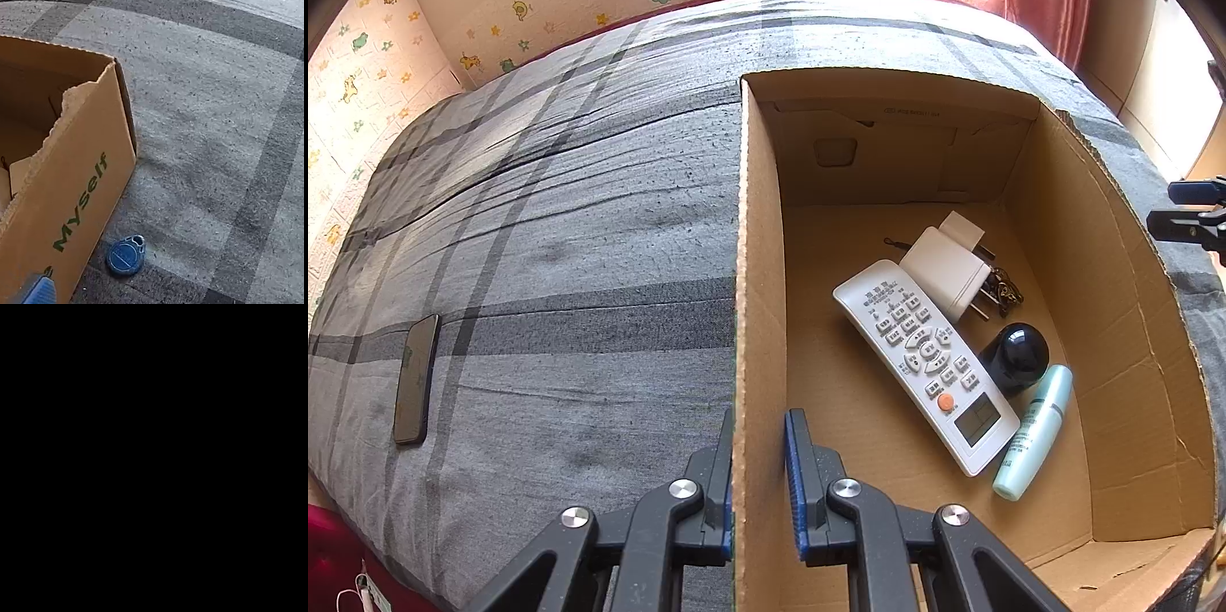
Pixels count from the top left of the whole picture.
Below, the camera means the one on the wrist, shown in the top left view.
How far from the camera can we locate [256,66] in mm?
294

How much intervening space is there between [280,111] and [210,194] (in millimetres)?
104

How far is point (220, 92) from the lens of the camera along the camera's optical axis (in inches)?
11.10

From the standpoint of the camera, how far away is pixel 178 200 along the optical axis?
0.236 m

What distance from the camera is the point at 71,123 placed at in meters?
0.147

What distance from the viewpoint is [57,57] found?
18.4 cm

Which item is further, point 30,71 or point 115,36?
point 115,36

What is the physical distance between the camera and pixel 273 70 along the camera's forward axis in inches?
11.42

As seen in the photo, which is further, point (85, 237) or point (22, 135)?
point (22, 135)

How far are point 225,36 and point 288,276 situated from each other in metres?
0.249

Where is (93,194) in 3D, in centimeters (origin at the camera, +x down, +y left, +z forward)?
(2.7, 3.7, 19.5)

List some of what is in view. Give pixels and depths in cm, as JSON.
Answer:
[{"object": "bed", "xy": [294, 87], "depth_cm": 27.7}, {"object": "blue key fob", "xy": [126, 255], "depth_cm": 21.7}]

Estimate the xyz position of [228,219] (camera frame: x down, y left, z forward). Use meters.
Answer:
(0.050, -0.057, 0.224)

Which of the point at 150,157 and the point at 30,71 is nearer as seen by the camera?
the point at 30,71

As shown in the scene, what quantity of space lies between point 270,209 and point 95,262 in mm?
138

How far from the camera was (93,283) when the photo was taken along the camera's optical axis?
0.698ft

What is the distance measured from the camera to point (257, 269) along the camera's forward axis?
0.202 meters

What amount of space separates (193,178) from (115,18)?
0.225 metres
